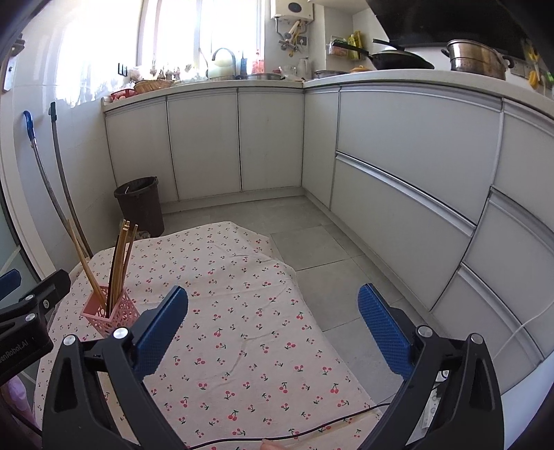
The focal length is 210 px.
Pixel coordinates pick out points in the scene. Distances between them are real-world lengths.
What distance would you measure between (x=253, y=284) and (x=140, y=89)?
129.6 cm

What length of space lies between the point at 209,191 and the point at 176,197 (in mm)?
215

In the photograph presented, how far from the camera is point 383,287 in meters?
0.75

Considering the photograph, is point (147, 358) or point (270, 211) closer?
point (147, 358)

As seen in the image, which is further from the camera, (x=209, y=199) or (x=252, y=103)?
(x=209, y=199)

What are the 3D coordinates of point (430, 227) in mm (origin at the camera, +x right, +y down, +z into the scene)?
(469, -5, 511)

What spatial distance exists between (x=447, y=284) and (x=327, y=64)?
1578 mm

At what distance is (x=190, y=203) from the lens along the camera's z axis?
1273mm

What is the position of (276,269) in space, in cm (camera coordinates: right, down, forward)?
(0.8, 9.3, 48.8)

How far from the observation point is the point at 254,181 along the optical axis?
132.3 cm

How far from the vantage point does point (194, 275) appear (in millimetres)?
449

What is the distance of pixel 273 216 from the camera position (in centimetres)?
124.4

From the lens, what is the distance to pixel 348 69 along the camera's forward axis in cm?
123.0

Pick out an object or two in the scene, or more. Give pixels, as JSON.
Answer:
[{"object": "holder", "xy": [109, 317]}, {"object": "thin black cable", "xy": [284, 438]}]

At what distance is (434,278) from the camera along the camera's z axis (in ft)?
1.66

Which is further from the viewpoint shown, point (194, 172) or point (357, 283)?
point (194, 172)

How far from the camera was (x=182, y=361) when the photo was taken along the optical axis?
11.03 inches

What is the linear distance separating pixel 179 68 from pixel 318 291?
1.84m
